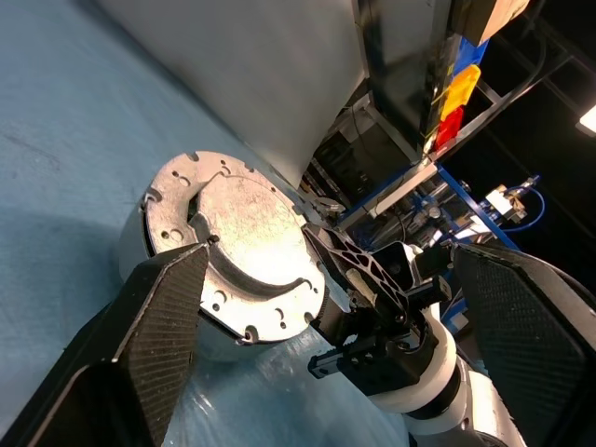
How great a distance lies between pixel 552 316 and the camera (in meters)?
0.064

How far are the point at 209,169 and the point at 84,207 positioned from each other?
0.066m

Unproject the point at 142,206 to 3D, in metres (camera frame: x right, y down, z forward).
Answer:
(-0.063, -0.008, 0.148)

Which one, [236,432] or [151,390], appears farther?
[236,432]

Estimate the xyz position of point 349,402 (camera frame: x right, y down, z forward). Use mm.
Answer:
(45, 152, 312)

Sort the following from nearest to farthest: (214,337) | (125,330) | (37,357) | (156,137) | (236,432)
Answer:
(125,330)
(37,357)
(214,337)
(236,432)
(156,137)

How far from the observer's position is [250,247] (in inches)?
6.39

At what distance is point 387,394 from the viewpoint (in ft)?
0.670

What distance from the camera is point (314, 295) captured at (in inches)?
7.32

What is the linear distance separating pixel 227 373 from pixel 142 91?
339mm

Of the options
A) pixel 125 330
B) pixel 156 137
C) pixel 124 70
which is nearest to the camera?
pixel 125 330

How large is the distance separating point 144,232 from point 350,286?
10.5 cm

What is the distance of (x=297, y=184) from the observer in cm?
107.2

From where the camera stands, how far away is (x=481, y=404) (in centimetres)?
22.1

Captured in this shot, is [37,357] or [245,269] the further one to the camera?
[245,269]

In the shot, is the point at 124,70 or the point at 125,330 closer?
the point at 125,330

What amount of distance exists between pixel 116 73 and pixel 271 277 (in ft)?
1.056

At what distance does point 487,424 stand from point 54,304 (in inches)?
9.15

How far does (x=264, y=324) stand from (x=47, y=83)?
21.6cm

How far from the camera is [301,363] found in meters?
0.284

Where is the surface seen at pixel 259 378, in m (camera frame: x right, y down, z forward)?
(-0.022, 0.092, 0.218)

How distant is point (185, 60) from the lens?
0.599 metres

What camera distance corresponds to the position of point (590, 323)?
0.062 meters
